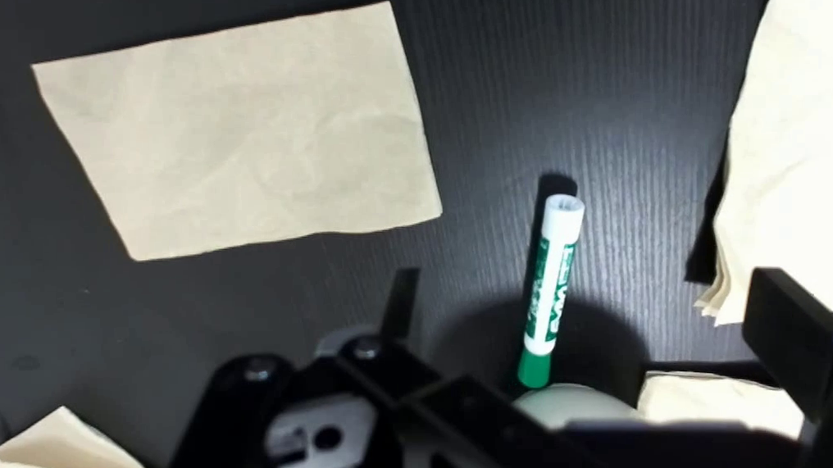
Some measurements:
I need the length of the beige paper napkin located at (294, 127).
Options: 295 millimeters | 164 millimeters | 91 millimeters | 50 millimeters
164 millimeters
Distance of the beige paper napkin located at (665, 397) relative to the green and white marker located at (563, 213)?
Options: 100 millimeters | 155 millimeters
155 millimeters
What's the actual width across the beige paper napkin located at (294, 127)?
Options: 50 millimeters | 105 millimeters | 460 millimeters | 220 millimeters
105 millimeters
